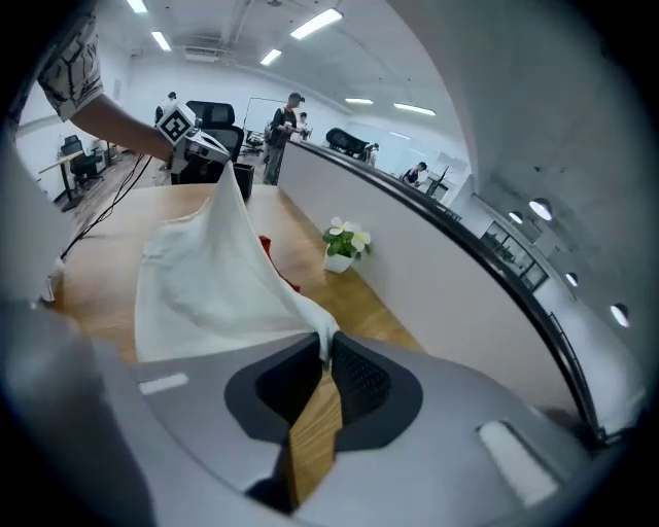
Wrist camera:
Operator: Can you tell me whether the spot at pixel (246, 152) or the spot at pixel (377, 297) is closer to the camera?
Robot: The spot at pixel (377, 297)
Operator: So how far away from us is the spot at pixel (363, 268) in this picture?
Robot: About 443 millimetres
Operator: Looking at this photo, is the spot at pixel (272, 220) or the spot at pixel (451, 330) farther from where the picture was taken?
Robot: The spot at pixel (272, 220)
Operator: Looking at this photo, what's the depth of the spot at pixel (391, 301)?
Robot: About 386 millimetres
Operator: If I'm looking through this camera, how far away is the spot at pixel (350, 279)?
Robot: About 432 millimetres
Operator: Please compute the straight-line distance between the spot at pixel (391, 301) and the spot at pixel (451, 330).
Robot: About 161 millimetres
